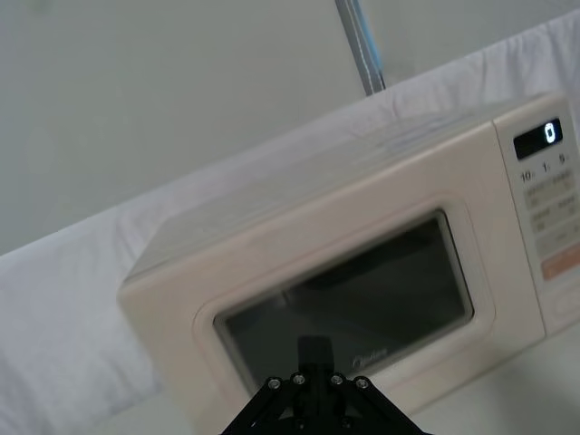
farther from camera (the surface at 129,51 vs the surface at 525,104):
the surface at 129,51
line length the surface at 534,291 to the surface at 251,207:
30 cm
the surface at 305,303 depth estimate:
31 cm
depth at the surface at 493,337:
36 cm
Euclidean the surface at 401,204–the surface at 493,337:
18 cm
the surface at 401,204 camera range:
31 cm
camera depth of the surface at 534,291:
36 cm
